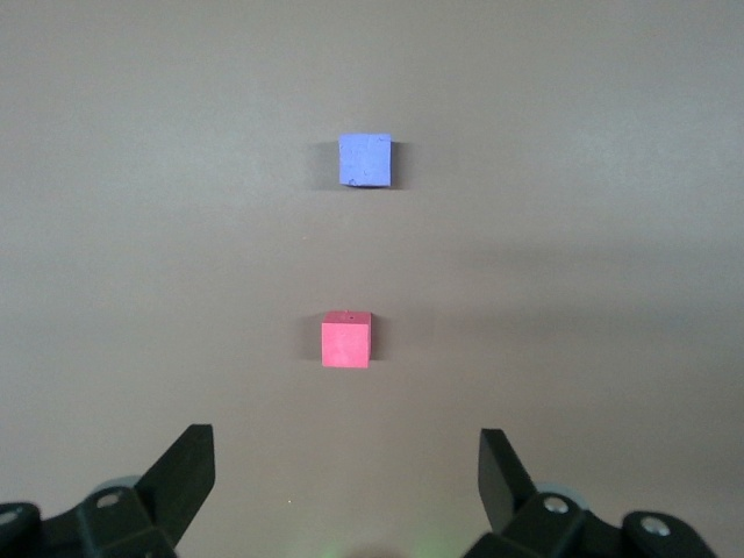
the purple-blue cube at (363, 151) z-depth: 21 inches
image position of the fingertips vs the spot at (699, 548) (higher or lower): Higher
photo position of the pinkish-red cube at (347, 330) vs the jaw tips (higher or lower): Higher
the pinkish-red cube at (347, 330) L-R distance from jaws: Left: 1 inch
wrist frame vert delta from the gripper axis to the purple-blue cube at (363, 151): Up: 7 inches
